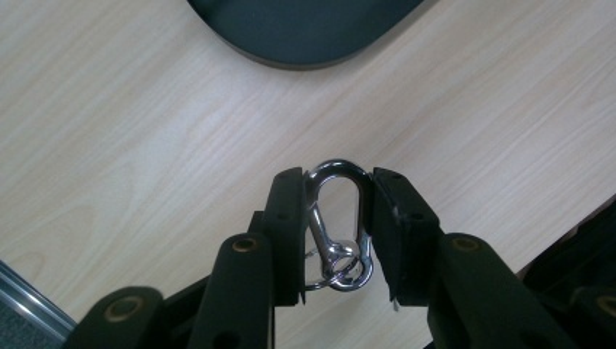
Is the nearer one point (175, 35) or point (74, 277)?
point (175, 35)

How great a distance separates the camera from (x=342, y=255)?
0.119 m

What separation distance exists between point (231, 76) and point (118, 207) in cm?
11.9

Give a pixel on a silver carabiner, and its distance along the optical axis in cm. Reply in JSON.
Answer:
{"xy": [337, 224], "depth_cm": 22.8}

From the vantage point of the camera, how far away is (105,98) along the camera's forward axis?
0.203 meters

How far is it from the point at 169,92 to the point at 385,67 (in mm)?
144

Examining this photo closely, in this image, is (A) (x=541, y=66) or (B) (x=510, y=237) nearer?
(A) (x=541, y=66)

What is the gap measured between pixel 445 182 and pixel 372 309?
11.0 cm

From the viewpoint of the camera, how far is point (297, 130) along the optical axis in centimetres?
21.5

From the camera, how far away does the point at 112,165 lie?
211 millimetres

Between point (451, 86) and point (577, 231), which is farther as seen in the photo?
point (577, 231)

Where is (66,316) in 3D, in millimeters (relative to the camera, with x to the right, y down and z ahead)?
(-177, 103, 228)

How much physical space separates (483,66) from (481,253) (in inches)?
7.57

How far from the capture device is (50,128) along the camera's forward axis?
20.4 centimetres

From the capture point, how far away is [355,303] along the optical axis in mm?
240

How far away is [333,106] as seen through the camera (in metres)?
0.214

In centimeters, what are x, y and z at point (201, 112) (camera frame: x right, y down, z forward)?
(-7.1, -4.1, 20.9)

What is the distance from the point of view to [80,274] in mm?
222
